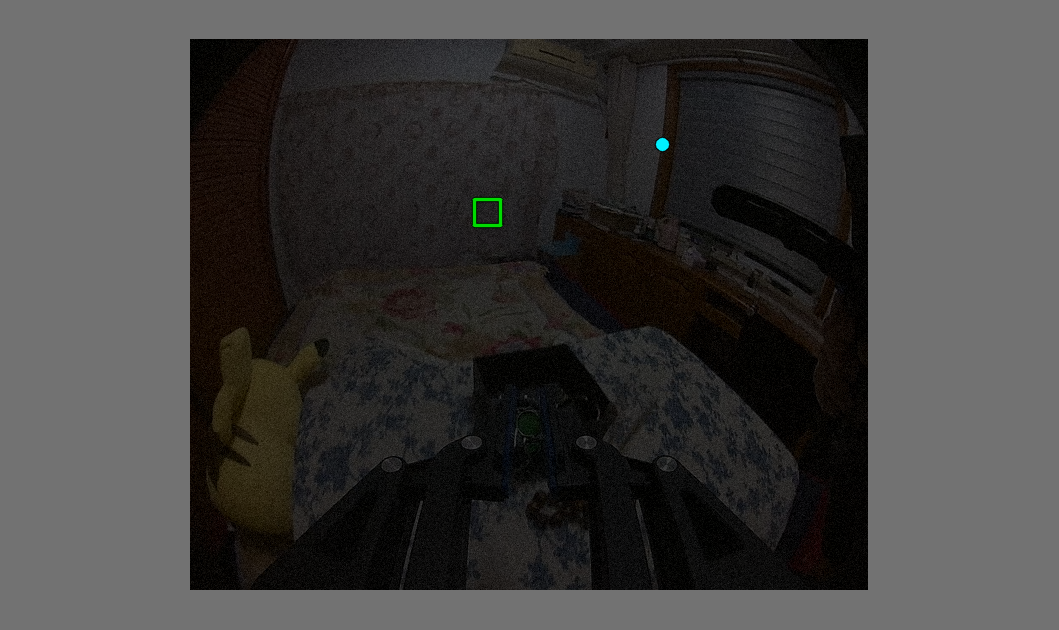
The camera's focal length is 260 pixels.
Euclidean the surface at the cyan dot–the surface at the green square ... 156 centimetres
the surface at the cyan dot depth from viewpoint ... 148 centimetres
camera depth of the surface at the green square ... 196 centimetres
